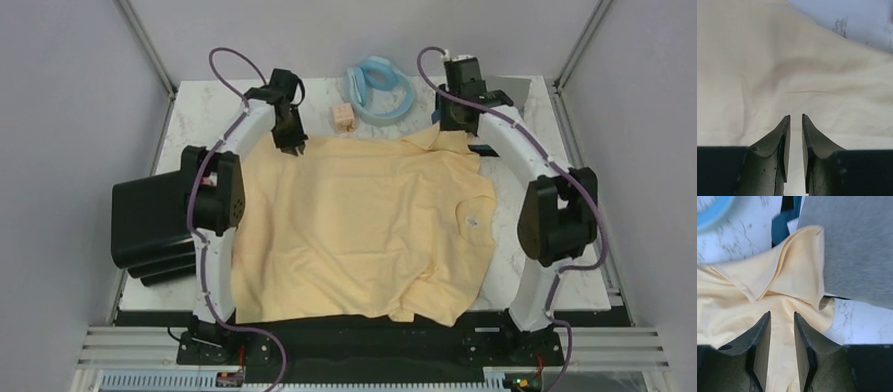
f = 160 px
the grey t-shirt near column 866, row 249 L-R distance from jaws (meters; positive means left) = -0.101
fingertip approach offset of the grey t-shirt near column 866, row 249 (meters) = 0.083
